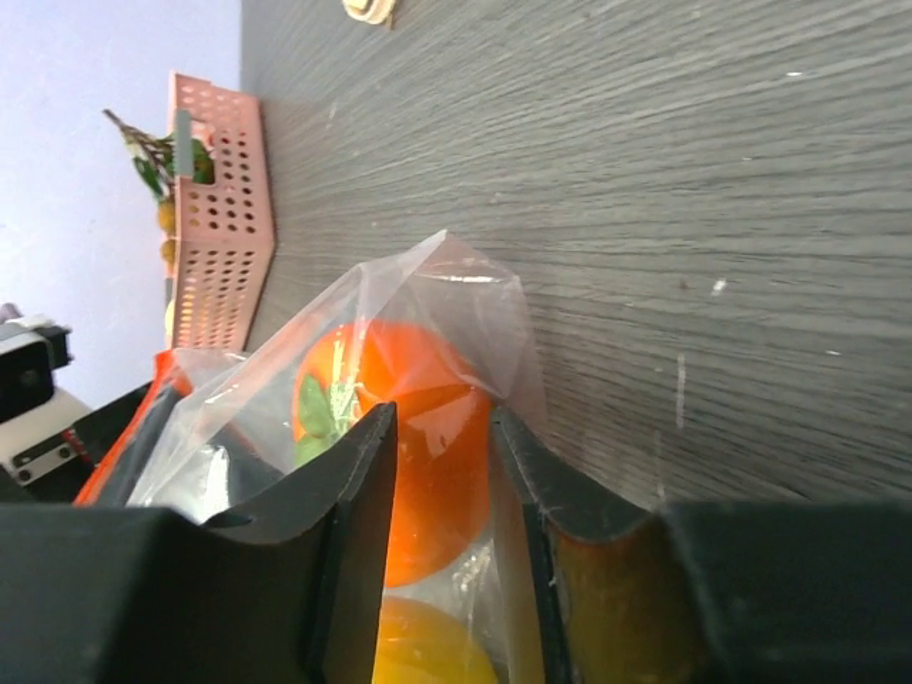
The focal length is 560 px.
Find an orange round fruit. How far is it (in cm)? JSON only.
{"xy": [375, 362], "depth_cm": 14.8}
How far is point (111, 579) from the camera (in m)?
0.032
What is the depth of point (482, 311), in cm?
17.1
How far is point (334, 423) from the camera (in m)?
0.161
